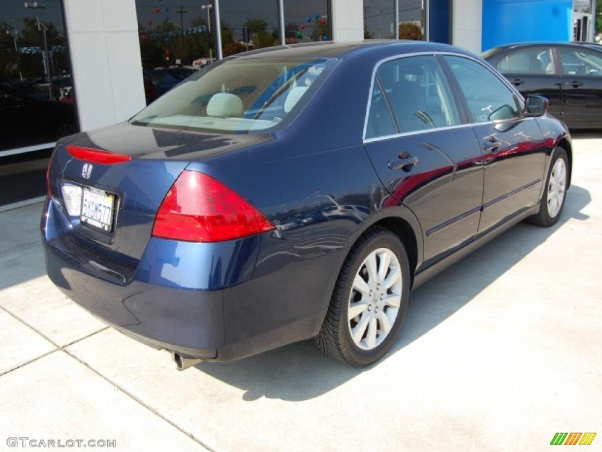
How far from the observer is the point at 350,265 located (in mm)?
2739

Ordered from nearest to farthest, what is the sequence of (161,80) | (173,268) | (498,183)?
(173,268) < (498,183) < (161,80)

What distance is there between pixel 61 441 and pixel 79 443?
87 mm

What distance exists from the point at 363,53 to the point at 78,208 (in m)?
1.68

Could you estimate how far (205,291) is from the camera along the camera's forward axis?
221 centimetres

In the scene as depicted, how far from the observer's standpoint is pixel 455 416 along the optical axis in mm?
2613

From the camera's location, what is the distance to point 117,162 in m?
2.53

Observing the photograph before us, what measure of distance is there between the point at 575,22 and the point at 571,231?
16762 millimetres

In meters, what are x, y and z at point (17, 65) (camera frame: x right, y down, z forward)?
(-3.21, -1.82, 6.57)

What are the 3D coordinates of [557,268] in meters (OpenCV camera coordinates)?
(1.91, 0.32, 4.30)

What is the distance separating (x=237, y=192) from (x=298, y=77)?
99 cm

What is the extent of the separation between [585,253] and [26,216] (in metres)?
5.32

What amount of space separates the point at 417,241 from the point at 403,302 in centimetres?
35

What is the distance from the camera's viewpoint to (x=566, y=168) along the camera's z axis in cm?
533

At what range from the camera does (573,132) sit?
10671 mm

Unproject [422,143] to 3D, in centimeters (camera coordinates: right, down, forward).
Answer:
(68, -46, 324)

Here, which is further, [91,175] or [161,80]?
[161,80]

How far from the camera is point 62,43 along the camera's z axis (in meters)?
6.70

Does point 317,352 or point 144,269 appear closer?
point 144,269

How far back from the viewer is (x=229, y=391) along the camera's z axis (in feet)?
9.48

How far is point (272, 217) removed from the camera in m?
2.36

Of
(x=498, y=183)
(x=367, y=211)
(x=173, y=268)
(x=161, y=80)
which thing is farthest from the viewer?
(x=161, y=80)
